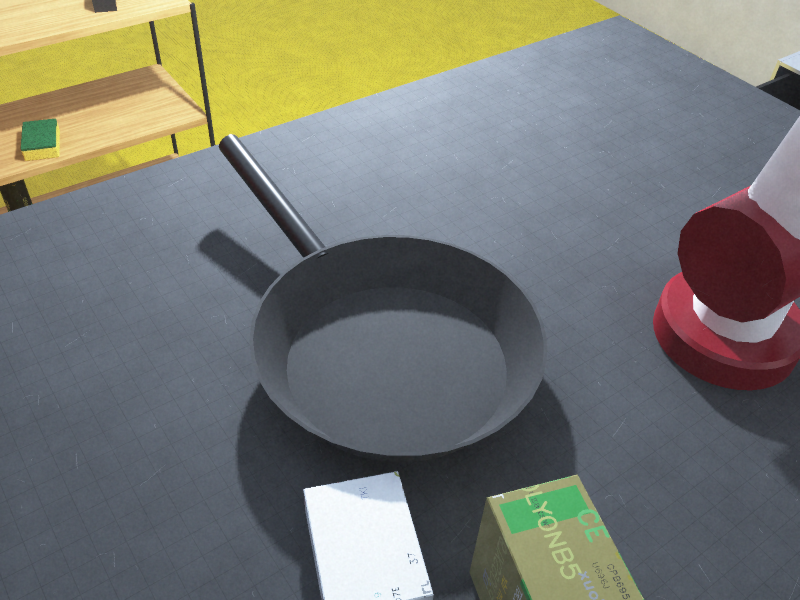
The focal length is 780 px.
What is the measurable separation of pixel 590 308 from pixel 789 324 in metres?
0.167

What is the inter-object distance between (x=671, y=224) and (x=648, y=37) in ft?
1.419

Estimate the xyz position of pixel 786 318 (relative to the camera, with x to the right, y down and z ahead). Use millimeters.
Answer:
(335, 16, 675)

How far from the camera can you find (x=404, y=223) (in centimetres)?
79.9

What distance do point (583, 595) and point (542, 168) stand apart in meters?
0.553

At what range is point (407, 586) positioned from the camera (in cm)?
49.5

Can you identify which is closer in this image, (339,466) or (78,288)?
(339,466)

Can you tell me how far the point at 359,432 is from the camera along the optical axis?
23.96 inches

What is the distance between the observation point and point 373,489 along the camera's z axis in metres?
0.544

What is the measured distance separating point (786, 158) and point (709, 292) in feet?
0.407

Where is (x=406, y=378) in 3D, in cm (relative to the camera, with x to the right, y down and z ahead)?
(0.5, 6.5, 64.9)

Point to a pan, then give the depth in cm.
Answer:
[390,337], 68.1 cm

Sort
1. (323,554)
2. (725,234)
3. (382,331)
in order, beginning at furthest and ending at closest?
(382,331) → (725,234) → (323,554)

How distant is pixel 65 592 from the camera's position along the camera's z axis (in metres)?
0.513

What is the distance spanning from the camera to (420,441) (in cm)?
60.5

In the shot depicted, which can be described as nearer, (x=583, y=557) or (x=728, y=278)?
(x=583, y=557)

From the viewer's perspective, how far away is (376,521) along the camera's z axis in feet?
1.728

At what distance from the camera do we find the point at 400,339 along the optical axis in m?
0.680
